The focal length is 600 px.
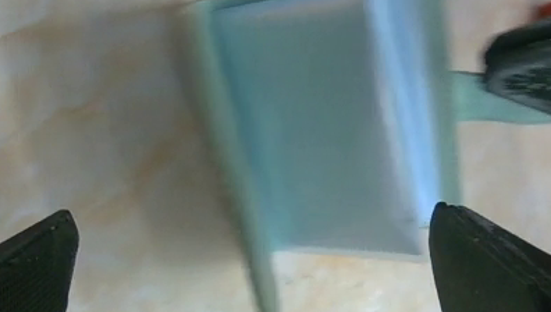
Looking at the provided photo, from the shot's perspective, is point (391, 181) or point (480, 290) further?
point (391, 181)

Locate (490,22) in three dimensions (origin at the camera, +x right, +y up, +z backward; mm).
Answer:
(116, 72, -324)

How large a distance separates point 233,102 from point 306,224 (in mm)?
53

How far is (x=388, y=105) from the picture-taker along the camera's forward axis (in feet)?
0.665

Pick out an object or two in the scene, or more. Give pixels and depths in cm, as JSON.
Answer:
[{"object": "thin grey-green square card holder", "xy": [316, 117], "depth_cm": 20.6}]

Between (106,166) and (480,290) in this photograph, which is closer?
(480,290)

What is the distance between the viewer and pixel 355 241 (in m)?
0.221

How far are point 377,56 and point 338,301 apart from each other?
12.6cm

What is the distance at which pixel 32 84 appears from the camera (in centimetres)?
17.8

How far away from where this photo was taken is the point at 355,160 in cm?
20.8

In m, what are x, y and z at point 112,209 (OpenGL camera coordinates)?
(-0.055, -0.018, -0.200)

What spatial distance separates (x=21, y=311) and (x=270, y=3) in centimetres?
13.2

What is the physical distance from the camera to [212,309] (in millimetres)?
232

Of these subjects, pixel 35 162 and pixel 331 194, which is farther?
pixel 331 194

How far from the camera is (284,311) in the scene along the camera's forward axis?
0.255 m

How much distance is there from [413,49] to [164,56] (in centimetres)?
8.5

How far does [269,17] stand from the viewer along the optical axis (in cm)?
20.3

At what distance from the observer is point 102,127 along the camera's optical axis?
19.4cm
